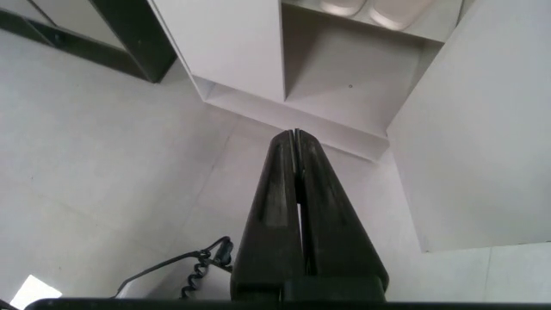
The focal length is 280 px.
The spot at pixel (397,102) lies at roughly 737 mm from the camera.
